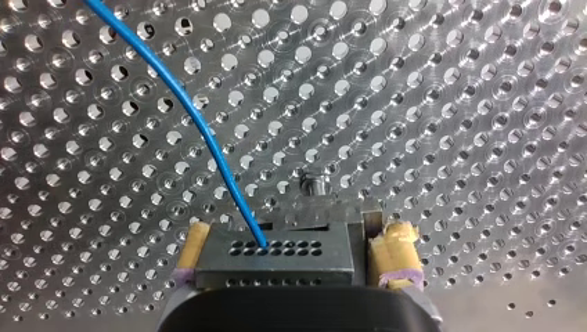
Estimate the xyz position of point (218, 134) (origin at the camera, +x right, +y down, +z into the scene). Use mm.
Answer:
(-45, -25, 245)

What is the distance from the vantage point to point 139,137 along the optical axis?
250 mm

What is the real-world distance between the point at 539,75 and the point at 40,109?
278 millimetres

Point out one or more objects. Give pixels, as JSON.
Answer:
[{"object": "connector", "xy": [277, 260]}]

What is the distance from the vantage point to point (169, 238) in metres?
0.279

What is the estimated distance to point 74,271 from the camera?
0.958 feet

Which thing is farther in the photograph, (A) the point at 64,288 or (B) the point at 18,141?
(A) the point at 64,288

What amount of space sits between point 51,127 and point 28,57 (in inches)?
1.59

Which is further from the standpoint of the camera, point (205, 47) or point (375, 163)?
point (375, 163)

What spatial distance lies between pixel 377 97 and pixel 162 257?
7.01 inches

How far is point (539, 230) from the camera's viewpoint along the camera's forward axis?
0.915ft

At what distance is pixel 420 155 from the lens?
9.95 inches

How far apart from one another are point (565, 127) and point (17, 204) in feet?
1.109

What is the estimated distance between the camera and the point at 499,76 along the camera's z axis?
230 mm

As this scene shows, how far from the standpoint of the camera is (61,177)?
257 millimetres

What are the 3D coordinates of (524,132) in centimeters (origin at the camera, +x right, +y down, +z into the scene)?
(13.4, -2.7, 24.6)

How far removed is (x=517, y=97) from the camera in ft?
0.773

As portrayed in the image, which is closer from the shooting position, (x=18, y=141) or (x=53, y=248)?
(x=18, y=141)
